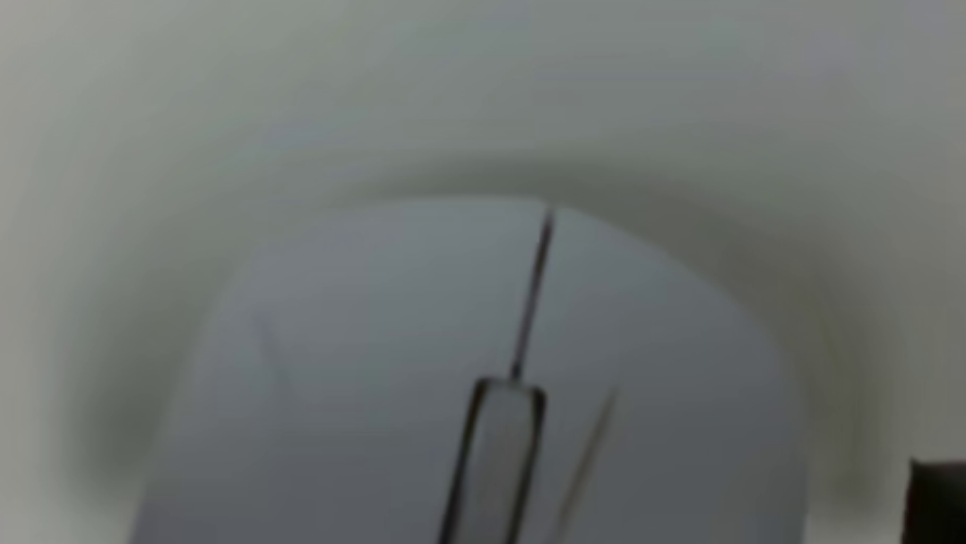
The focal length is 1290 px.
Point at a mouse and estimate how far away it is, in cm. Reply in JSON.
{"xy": [468, 517], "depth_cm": 12.7}
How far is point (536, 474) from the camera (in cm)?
12.6
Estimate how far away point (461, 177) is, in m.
0.134
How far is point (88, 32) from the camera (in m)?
0.132
